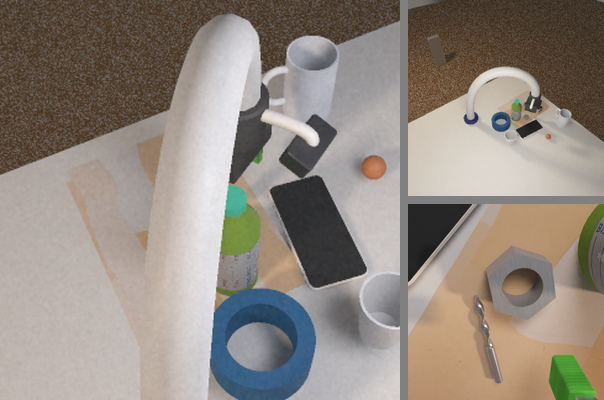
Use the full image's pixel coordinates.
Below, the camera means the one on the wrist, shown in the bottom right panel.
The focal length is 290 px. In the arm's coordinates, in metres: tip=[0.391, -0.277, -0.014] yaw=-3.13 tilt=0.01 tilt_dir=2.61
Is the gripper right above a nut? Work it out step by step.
Nut: pixel (529, 299)
Going straight down, the gripper lands at: (467, 326)
Offset right in the picture: about 0.033 m
Offset up in the picture: about 0.023 m
Picture right, in the arm's axes = (cos(yaw), sin(yaw)) = (cos(-3.13), sin(-3.13)) = (-1.000, -0.012)
Picture up, in the arm's axes = (-sin(yaw), cos(yaw)) = (0.012, -1.000)
Move = offset right * picture right + offset up * picture up = 0.033 * (-1.000, -0.012) + 0.023 * (0.012, -1.000) = (-0.033, -0.023) m
Goal = tip + move = (0.391, -0.277) + (-0.033, -0.023) = (0.358, -0.300) m
Distance to move = sqrt((-0.033)^2 + (-0.023)^2) = 0.040 m
Lined up (within 0.02 m)? 0.040 >= 0.02, so no
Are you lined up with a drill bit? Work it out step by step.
Drill bit: pixel (489, 341)
Going straight down, the gripper lands at: (467, 326)
Offset right in the picture: about 0.013 m
Offset up in the picture: about -0.007 m
Picture right, in the arm's axes = (cos(yaw), sin(yaw)) = (cos(-3.13), sin(-3.13)) = (-1.000, -0.012)
Picture up, in the arm's axes = (-sin(yaw), cos(yaw)) = (0.012, -1.000)
Move = offset right * picture right + offset up * picture up = 0.013 * (-1.000, -0.012) + (-0.007) * (0.012, -1.000) = (-0.013, 0.007) m
Goal = tip + move = (0.391, -0.277) + (-0.013, 0.007) = (0.378, -0.270) m
Distance to move = sqrt((-0.013)^2 + 0.007^2) = 0.015 m
Lined up (within 0.02 m)? 0.015 < 0.02, so yes
